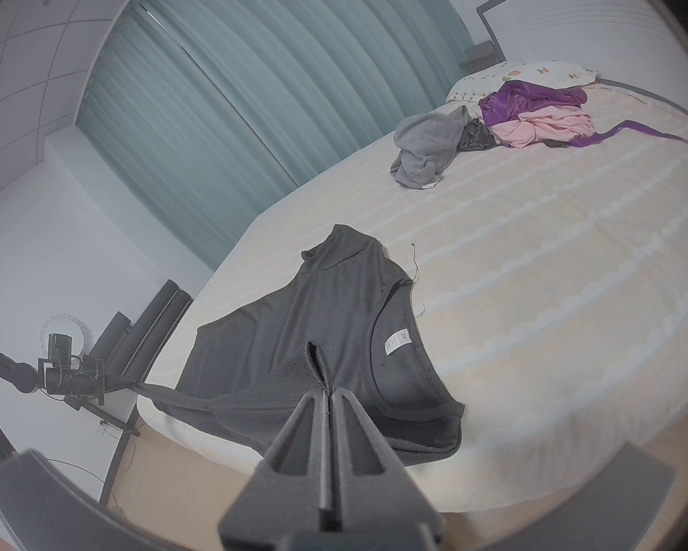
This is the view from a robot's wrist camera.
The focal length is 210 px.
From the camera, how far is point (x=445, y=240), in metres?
0.306 metres
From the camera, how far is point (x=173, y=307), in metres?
1.835 metres
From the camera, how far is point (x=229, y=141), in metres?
1.451 metres
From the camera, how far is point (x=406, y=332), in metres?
0.233 metres
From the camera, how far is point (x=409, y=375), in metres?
0.197 metres
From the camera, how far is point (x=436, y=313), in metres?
0.236 metres
